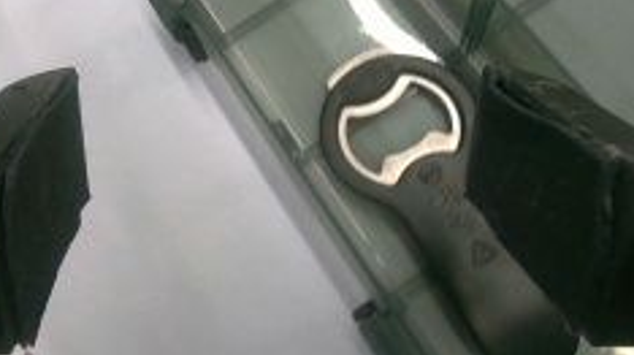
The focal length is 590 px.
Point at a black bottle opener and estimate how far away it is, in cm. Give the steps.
Pixel: (516, 323)
Endpoints: (347, 67), (576, 344)
Size in pixels = √((576 - 347)² + (344 - 67)²) = 359 px
True size ≈ 9.8 cm
Depth = focal length × true size / size in pixels = 590 × 9.8 / 359 = 16.1 cm
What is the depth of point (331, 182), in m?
0.18
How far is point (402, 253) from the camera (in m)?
0.17
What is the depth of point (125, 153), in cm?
20.2
